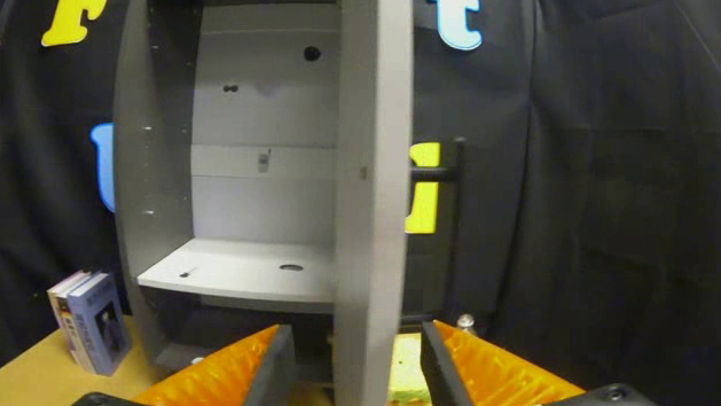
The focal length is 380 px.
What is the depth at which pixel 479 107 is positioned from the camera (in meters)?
1.038

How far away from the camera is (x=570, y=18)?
2.937 feet

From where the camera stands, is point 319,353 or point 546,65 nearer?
point 319,353

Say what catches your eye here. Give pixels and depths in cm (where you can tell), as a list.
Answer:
- grey shoe cabinet (155, 131): 56.6 cm
- dark bar handle (459, 185)

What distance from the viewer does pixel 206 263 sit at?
0.624 meters

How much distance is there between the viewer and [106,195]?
2.719 ft

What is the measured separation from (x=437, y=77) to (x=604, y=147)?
1.758 feet

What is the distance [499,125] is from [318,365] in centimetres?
88.6

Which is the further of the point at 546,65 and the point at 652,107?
the point at 546,65

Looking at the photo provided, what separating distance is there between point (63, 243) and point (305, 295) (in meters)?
0.817

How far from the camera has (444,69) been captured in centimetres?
101.1

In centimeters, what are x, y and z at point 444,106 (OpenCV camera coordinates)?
(24.3, -31.7, 103.2)

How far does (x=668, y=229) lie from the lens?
68.3 cm

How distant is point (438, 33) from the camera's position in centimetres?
98.7

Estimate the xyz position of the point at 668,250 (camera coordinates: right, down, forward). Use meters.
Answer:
(0.745, 0.157, 0.680)

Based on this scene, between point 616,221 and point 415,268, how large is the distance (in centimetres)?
60.5

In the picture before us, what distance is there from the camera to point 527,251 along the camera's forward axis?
1.100m

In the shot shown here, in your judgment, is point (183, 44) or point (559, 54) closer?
point (183, 44)
